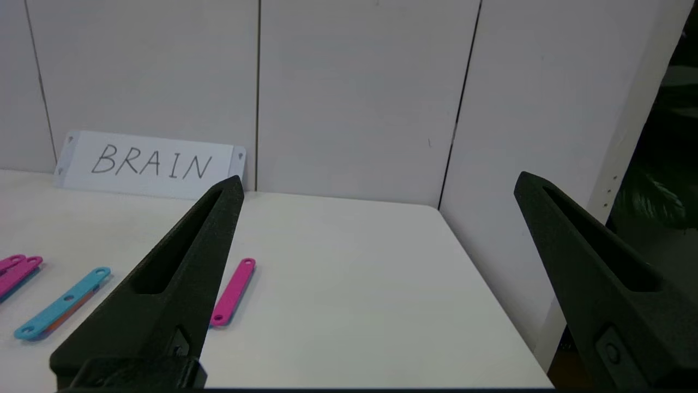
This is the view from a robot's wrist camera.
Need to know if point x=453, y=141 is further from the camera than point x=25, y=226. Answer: Yes
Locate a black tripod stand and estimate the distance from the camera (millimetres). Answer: Black tripod stand not visible
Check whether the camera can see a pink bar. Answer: Yes
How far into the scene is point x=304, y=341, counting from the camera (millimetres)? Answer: 370
